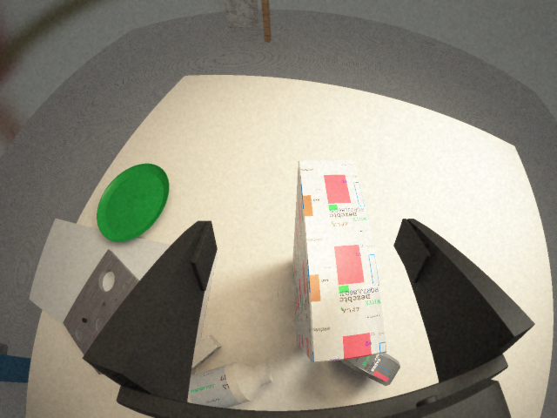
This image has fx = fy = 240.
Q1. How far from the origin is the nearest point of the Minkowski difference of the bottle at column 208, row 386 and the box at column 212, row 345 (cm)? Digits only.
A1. 0.6

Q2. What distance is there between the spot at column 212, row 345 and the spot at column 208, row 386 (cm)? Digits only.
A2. 6.3

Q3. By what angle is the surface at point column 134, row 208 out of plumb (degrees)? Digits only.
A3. 90

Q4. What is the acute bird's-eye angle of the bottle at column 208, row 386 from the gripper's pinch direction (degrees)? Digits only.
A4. 24

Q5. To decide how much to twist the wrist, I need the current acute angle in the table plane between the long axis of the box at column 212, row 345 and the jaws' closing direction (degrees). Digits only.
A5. 45

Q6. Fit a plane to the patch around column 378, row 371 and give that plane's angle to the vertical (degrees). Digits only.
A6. 86

